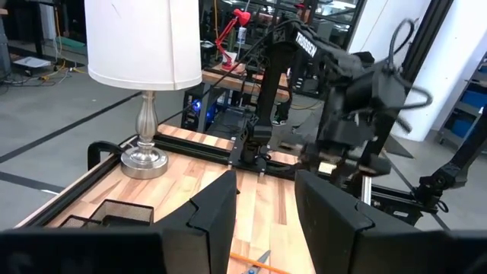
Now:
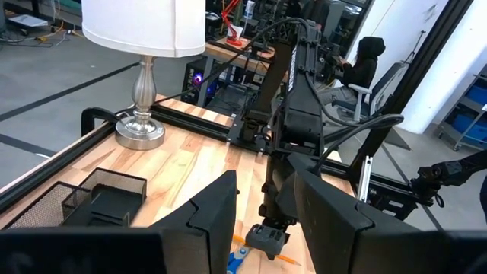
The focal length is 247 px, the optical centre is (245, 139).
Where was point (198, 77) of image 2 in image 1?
[197, 103]
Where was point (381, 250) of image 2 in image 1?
on the gripper
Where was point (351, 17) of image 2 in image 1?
[340, 34]
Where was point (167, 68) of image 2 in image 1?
[166, 96]
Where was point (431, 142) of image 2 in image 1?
[433, 149]
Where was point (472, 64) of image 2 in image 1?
[463, 69]
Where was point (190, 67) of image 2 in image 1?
[188, 94]
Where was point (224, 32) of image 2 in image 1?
[219, 58]
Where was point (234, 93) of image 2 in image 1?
[233, 116]
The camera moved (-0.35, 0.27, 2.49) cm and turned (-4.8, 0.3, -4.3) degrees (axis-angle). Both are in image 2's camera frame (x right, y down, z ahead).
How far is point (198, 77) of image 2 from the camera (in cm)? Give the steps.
In image 1: (197, 103)
Lens distortion: small
Corrected for the turn = (197, 103) rotated by (4.8, -0.3, 4.3) degrees = (199, 78)
Shift in x = 199 − 198 = 1 px, too small to triangulate
Depth ≈ 268.2 cm
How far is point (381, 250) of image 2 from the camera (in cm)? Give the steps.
In image 1: it moves with the camera, so can't triangulate
Depth ≈ 4.9 cm
